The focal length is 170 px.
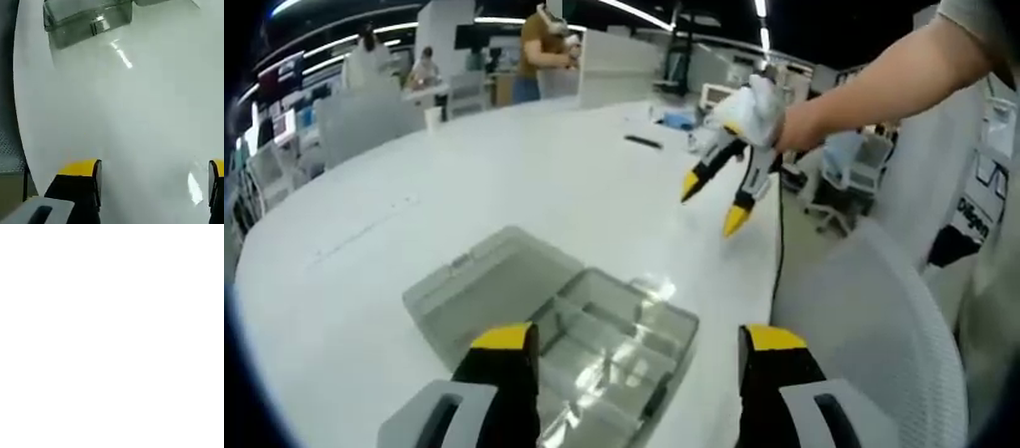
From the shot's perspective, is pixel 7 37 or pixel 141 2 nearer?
pixel 141 2

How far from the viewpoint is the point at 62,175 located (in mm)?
93

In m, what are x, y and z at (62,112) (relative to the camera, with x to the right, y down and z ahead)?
(-0.056, 0.001, 0.188)

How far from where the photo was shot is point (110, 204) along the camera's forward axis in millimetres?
151

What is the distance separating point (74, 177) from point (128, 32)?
0.630 ft

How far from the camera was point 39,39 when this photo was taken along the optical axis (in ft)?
0.761

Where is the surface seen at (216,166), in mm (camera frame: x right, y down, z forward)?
(60, 36, 86)

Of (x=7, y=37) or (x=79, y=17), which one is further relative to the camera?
(x=7, y=37)

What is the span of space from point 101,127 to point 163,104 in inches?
2.71

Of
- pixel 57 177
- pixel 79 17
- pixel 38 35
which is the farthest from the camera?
pixel 38 35

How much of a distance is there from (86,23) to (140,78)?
9.5 cm

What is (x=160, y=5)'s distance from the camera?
0.222 meters

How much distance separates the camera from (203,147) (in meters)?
0.152

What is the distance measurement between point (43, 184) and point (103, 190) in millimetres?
68

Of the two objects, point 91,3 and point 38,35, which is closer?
point 91,3

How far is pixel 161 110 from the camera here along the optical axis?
171 mm

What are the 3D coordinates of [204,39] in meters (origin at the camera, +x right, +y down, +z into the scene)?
(0.122, -0.096, 0.190)

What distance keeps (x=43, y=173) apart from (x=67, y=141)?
0.048m

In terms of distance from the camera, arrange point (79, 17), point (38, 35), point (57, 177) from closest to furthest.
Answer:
1. point (57, 177)
2. point (79, 17)
3. point (38, 35)

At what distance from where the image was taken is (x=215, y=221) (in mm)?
62

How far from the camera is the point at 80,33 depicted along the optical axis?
200 mm

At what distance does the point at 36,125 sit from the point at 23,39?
0.501 feet

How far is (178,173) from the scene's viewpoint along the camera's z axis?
0.490 ft
